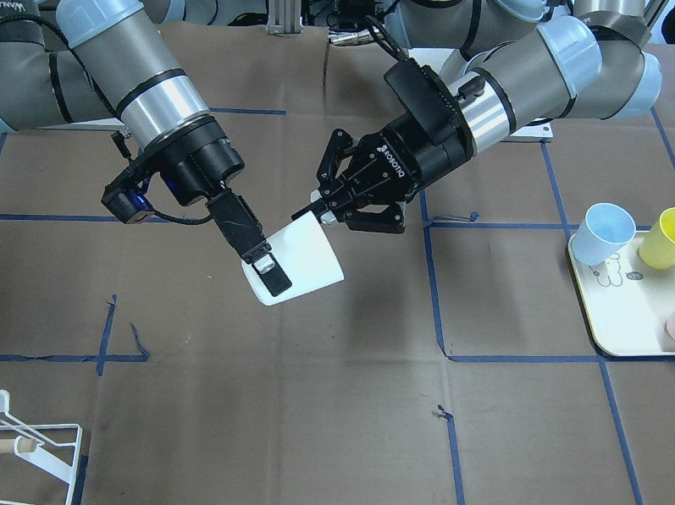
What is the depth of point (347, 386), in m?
0.83
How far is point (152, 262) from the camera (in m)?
0.92
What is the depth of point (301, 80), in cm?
113.3
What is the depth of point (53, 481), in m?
0.75
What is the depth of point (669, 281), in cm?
94.6
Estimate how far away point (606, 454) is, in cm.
80.4
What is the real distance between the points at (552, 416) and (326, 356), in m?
0.33
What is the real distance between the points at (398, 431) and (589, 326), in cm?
34.3
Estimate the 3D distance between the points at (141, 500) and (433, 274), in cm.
53.0
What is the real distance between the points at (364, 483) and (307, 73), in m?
0.76
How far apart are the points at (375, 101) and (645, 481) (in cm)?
75.5
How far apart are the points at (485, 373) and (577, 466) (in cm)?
16.8
